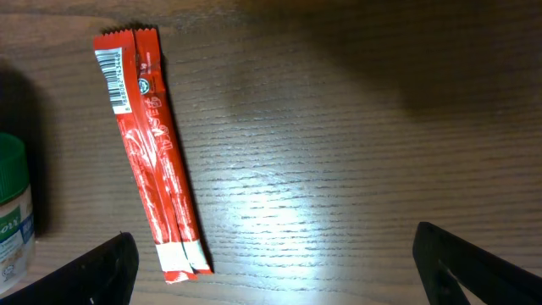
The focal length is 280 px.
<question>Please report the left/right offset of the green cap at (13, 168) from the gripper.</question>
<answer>left by 14.2 cm</answer>
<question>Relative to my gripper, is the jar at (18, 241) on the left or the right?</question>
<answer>left</answer>
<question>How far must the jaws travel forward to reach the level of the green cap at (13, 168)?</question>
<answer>6.1 cm</answer>
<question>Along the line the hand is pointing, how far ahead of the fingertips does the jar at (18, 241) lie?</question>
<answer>5.0 cm</answer>
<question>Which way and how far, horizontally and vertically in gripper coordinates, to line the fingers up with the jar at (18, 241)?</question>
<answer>left by 14.6 cm / down by 4.3 cm</answer>
